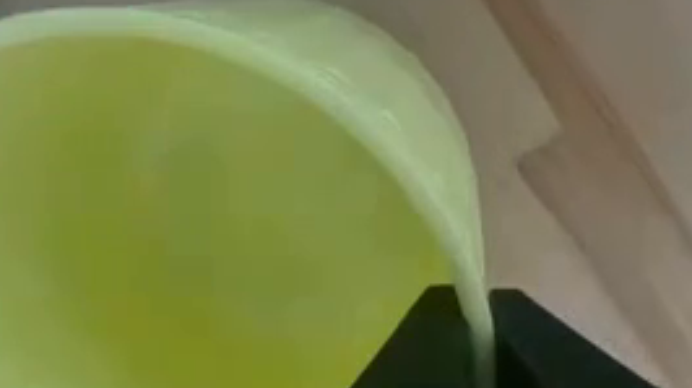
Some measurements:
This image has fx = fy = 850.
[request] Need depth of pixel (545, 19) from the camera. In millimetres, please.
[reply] The camera is 177 mm from pixel (545, 19).
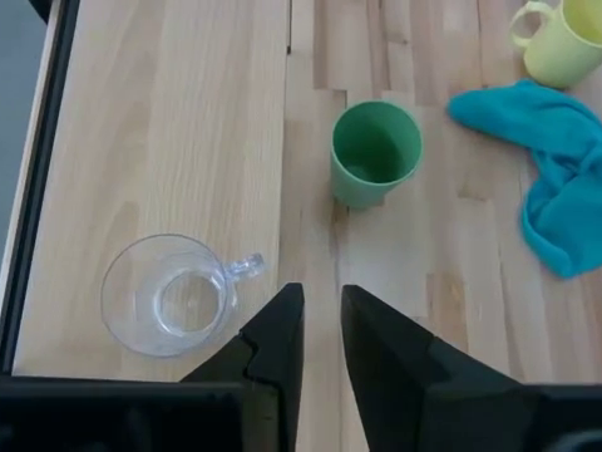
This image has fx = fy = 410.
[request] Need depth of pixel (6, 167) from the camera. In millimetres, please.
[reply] The camera is 1283 mm from pixel (6, 167).
